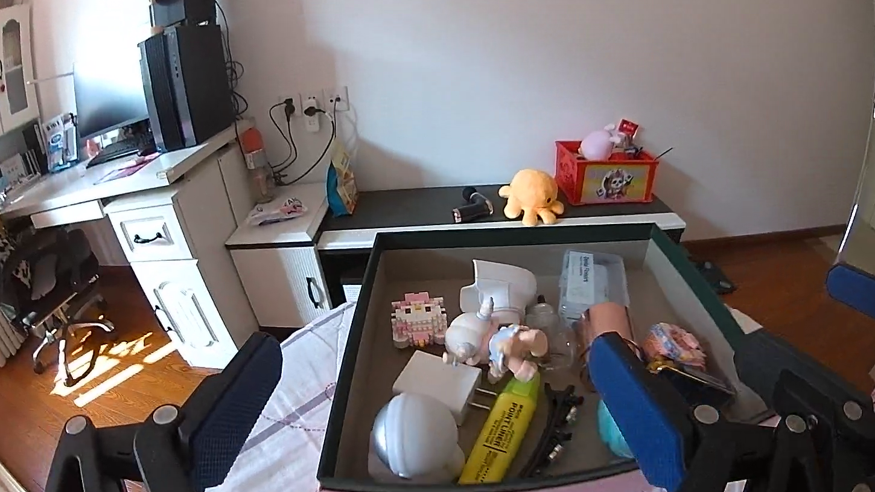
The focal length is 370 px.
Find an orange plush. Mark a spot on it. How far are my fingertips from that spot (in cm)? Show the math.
Where the fingertips would meet: at (431, 324), depth ≈ 13.1 cm
Orange plush: at (533, 191), depth ≈ 106.5 cm
Forward = object depth - fingertip depth = 106.5 - 13.1 = 93.4 cm
Right of the fingertips ≈ 29.6 cm
Down from the fingertips ≈ -14.0 cm
Total distance = √(forward² + right² + down²) = √(93.4² + 29.6² + (-14.0)²) = 99.0 cm
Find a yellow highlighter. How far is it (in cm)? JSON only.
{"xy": [496, 447], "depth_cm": 19.2}
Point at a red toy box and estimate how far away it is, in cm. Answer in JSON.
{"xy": [617, 180], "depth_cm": 113.5}
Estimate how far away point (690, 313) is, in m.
0.260
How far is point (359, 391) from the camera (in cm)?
21.7
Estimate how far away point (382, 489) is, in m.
0.142
